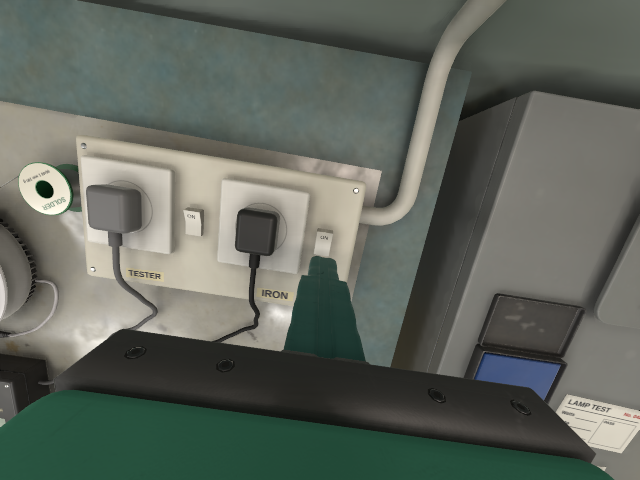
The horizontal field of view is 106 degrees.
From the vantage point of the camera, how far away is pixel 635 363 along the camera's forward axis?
1.040ft

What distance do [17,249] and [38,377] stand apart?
183 millimetres

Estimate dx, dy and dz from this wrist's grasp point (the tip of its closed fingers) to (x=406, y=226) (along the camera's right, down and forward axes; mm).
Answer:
(101, -42, 80)

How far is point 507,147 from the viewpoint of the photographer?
0.862ft

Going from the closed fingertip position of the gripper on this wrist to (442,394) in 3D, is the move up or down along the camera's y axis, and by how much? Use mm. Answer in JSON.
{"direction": "down", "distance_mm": 17}

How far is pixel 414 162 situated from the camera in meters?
0.246

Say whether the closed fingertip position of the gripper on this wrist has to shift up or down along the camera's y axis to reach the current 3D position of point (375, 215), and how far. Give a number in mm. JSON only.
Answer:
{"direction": "up", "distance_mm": 52}

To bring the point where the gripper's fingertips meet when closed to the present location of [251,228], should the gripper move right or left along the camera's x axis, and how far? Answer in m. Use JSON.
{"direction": "left", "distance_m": 0.061}

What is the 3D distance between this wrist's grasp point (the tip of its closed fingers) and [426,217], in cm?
15.5

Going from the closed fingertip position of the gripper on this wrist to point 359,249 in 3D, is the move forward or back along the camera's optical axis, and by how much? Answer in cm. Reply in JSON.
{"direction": "forward", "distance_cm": 8.4}

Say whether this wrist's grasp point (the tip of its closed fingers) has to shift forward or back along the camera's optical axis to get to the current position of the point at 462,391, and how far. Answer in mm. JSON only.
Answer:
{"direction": "back", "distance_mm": 137}

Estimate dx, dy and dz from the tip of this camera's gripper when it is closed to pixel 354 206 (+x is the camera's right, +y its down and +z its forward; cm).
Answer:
(3.2, -5.9, 3.0)

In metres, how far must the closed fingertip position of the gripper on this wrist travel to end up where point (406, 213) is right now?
0.121

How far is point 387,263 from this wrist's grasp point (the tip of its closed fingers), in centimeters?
12.3

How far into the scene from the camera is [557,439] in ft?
0.195

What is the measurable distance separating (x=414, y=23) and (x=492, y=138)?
6.25 inches

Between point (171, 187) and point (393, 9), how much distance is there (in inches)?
9.95

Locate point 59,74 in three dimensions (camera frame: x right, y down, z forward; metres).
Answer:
(-0.272, -0.173, 0.252)

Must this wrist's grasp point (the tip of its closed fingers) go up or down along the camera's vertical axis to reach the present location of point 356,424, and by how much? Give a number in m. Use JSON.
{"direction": "down", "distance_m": 0.017}

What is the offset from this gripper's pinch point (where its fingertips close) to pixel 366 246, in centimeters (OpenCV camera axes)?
(5.5, -1.8, 8.6)
